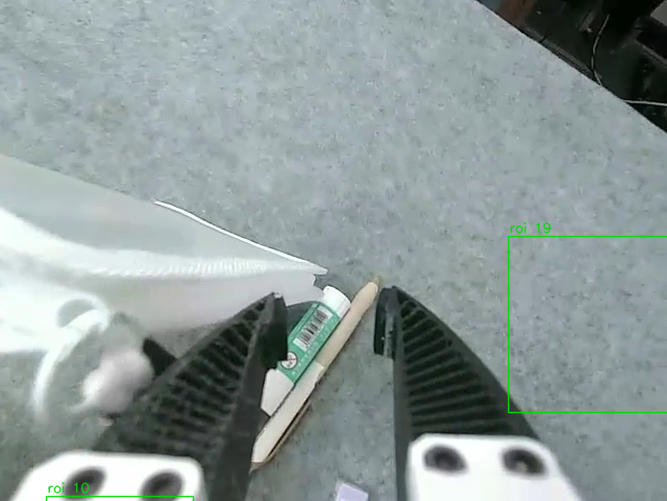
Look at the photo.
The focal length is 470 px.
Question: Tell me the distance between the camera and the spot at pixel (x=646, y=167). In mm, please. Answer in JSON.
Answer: {"answer_mm": 373}

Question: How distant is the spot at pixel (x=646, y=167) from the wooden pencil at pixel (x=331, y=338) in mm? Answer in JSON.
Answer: {"answer_mm": 289}

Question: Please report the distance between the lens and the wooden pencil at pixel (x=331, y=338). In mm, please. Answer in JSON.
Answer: {"answer_mm": 283}

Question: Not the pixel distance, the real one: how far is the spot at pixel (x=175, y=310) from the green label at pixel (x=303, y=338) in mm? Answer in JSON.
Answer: {"answer_mm": 74}

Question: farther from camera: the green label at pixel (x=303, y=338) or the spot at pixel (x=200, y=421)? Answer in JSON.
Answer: {"answer": "green label at pixel (x=303, y=338)"}

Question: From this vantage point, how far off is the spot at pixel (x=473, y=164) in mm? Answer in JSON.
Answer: {"answer_mm": 349}

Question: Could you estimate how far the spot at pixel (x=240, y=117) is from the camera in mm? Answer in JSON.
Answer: {"answer_mm": 331}

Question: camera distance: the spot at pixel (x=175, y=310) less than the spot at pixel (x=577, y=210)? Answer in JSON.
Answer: {"answer": true}

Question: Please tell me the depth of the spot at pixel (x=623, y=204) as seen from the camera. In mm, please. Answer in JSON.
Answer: {"answer_mm": 357}

